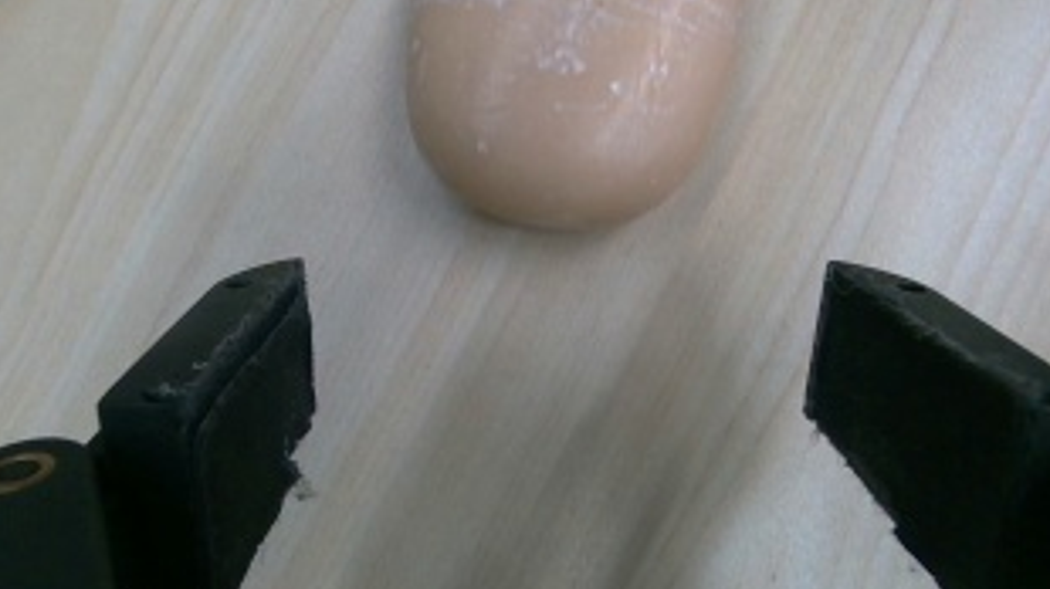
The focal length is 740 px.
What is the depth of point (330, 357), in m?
0.143
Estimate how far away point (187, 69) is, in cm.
15.3
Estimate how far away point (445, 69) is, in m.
0.125
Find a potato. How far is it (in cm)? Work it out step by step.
Position in the image: (577, 22)
Opposite edges: (410, 33), (735, 45)
Apparent span = √((735 − 410)² + (45 − 33)²) = 325 px
True span ≈ 5.6 cm
Distance = focal length × true span ÷ apparent span = 740 × 5.6 ÷ 325 = 12.8 cm
